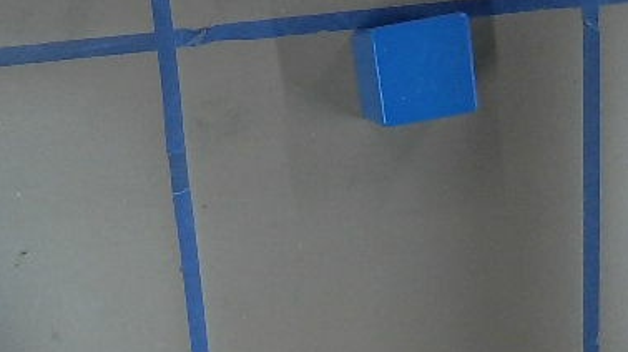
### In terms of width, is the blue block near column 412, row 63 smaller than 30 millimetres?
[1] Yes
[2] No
2

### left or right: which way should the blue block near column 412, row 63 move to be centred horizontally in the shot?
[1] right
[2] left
2

